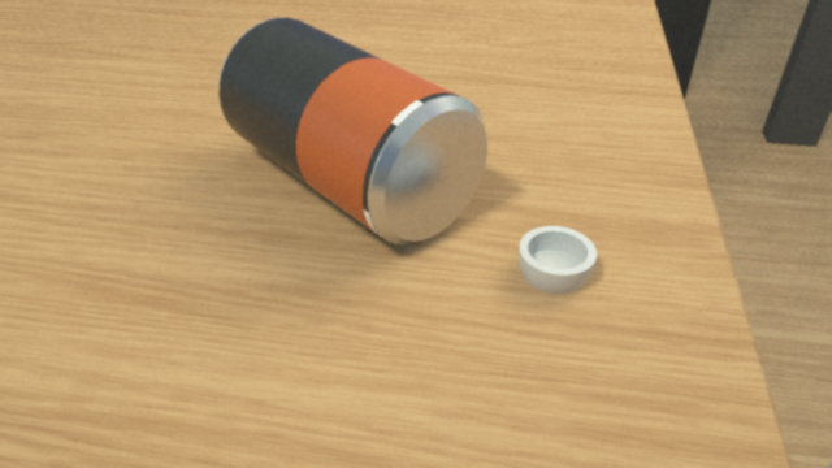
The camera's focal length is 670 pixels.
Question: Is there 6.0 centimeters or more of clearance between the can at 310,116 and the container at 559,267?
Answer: No

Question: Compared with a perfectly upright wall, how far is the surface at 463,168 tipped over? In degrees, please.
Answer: 0

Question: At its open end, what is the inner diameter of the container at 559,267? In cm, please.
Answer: 2.4

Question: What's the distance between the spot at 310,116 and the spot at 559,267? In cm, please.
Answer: 11.9

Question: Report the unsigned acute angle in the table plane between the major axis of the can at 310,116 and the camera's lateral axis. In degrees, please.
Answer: 48

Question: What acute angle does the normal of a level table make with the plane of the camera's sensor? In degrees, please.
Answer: 39

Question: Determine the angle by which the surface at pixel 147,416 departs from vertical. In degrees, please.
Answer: 90

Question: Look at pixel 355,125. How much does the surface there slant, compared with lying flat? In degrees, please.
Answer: 45

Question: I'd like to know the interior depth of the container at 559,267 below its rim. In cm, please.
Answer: 0.9

